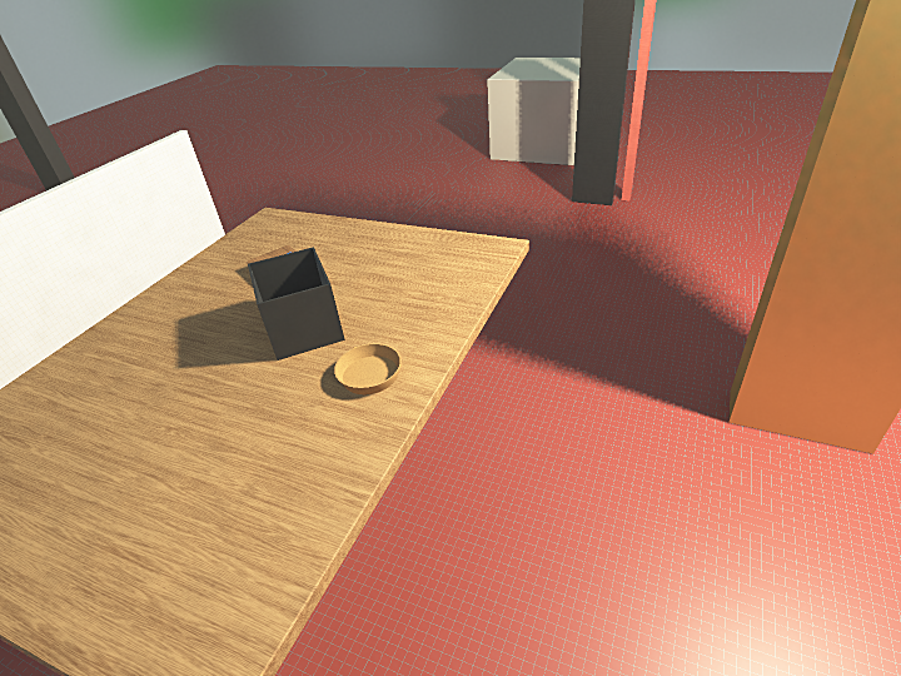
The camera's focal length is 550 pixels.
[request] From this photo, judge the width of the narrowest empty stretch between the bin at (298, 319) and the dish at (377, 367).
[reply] 63 mm.
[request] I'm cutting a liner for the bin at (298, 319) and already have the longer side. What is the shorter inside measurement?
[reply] 124 mm.
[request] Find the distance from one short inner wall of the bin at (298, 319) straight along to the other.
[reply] 151 mm.
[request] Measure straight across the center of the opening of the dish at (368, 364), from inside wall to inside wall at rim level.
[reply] 114 mm.
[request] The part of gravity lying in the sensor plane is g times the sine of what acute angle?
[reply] 52°.
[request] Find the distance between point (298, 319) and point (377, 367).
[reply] 170 mm.
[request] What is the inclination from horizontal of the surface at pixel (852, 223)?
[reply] 90°.
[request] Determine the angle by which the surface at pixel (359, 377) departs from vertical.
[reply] 90°.
